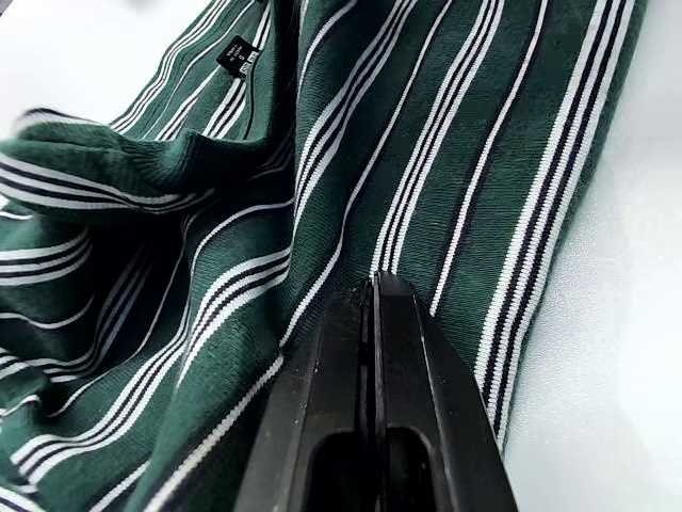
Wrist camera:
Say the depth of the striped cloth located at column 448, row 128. Its depth is about 10.8 cm.
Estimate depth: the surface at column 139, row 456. The surface at column 139, row 456 sits about 9.7 cm away.
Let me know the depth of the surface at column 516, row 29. Around 11.2 cm.
